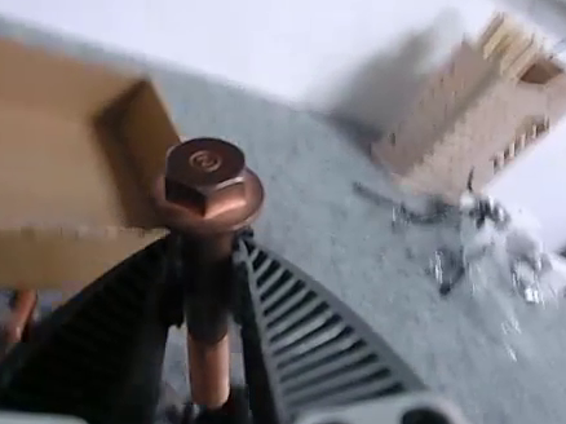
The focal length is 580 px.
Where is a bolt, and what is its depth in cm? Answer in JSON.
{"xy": [206, 179], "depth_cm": 11.0}
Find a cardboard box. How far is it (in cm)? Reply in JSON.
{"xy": [30, 155], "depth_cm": 35.5}
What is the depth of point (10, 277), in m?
0.268
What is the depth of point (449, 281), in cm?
51.3
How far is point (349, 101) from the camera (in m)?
0.667
